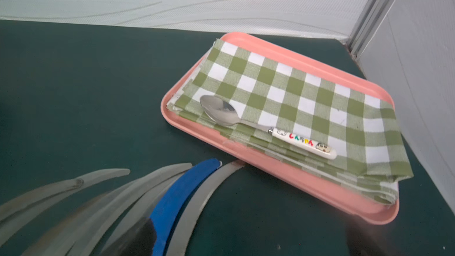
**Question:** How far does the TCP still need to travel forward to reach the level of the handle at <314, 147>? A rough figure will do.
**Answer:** about 14 centimetres

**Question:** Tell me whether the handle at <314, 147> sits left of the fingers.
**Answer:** no

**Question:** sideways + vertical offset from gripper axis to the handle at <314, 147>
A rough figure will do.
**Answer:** right 9 centimetres / down 5 centimetres

